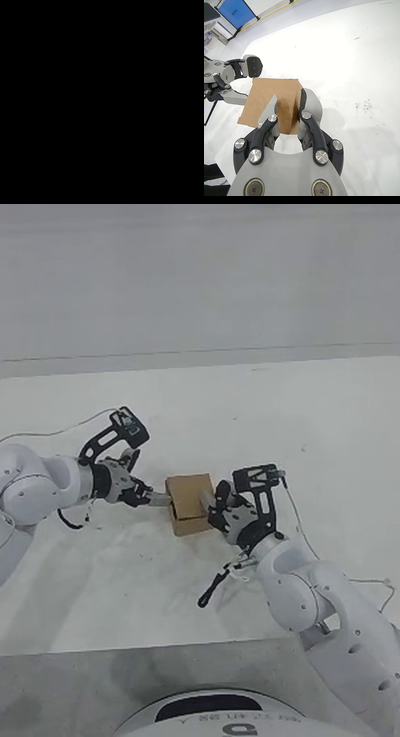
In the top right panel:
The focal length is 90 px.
How far does the carton near (262, 96) lie from the point of view of this shot in centimetres?
13.0

how far is it the carton near (262, 96) to the spot at pixel (353, 114)
Give it in centimetres.
15.7

Pick the farther one: the spot at pixel (232, 46) or the spot at pixel (269, 21).
spot at pixel (232, 46)

Taking depth into account, what's the distance between the spot at pixel (341, 140) and the spot at pixel (234, 93) in centimetres?
19.7

Please tell me the depth of the spot at pixel (249, 152) as seen from the camera. Give it in centimetres.
5.9

how far apart the spot at pixel (232, 46) and the spot at pixel (249, 152)
Give it in centimetres.
377.7

In this picture, how far from the camera is the spot at pixel (353, 114) in centimetres?
16.4

How far off is the spot at pixel (234, 93) from whoever took this picture in centimetres?
13.5

